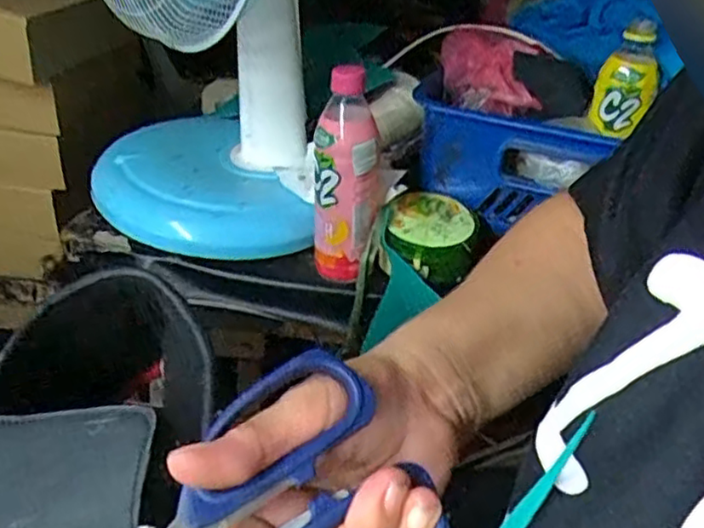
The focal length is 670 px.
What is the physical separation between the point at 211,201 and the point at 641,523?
1.850 feet

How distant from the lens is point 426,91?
72.5cm

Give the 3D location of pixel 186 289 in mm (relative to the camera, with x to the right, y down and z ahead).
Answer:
(-169, 26, 694)

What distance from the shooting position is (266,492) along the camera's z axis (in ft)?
0.761

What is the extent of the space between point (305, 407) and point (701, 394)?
131mm

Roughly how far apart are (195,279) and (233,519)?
483 mm

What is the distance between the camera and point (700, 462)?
186 millimetres

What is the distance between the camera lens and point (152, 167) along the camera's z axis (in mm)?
732

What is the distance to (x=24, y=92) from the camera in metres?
0.768

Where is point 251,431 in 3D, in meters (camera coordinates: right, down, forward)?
(-0.035, 0.058, 0.233)

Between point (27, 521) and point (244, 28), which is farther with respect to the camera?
point (244, 28)

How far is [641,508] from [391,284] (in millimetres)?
472

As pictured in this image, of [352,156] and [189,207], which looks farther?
[189,207]

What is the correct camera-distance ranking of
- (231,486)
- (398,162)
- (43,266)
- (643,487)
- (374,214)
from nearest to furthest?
1. (643,487)
2. (231,486)
3. (374,214)
4. (43,266)
5. (398,162)

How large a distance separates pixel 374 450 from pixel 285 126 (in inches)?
22.70

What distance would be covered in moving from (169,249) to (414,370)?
46.7cm

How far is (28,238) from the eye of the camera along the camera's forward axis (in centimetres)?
93.9

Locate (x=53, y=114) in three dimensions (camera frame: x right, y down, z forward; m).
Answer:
(-0.345, -0.172, 0.786)

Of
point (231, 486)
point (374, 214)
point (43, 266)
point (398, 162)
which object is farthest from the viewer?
point (398, 162)

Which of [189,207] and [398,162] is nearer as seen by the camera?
[189,207]

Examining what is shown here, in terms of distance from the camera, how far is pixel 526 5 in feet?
2.793

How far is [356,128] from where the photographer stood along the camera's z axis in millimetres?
597

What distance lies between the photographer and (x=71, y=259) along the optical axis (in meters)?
0.707
